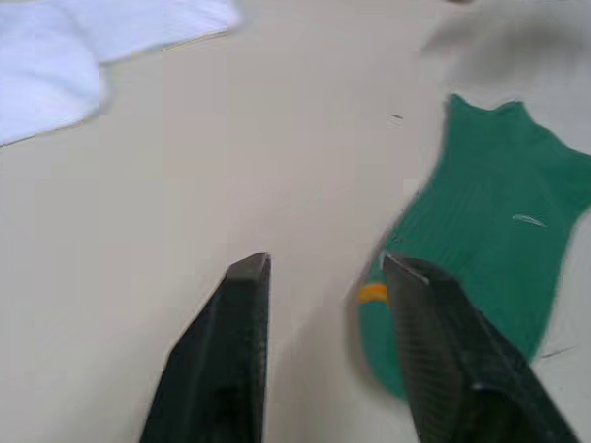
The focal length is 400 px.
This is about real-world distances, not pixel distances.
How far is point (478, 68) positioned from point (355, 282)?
8.89 inches

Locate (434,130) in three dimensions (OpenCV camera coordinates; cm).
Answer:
(8.3, -5.5, 24.1)

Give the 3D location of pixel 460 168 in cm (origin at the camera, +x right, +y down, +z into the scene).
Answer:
(8.9, -2.9, 21.5)

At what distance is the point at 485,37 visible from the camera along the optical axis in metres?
0.339

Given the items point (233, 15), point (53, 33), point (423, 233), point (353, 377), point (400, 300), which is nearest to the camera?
point (400, 300)

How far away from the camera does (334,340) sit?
0.145 metres

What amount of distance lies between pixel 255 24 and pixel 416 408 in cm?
27.8

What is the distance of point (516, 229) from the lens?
0.193m

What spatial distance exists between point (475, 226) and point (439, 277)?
12.5 centimetres

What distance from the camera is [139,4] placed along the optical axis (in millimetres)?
268

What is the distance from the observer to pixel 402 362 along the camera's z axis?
84mm

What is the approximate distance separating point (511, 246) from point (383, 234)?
0.061m

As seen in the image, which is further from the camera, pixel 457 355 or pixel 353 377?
pixel 353 377

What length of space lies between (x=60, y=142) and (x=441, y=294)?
0.186 m

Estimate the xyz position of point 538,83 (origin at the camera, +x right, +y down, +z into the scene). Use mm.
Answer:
(183, -104, 302)

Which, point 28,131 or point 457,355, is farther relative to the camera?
point 28,131

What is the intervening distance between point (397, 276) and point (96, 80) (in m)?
0.198

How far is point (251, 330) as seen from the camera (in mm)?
65

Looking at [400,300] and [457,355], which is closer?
[457,355]

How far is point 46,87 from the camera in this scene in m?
0.198

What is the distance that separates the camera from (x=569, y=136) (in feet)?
0.856

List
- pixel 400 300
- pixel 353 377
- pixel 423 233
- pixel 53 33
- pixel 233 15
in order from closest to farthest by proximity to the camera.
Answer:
1. pixel 400 300
2. pixel 353 377
3. pixel 423 233
4. pixel 53 33
5. pixel 233 15

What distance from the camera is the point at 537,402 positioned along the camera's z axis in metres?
0.059
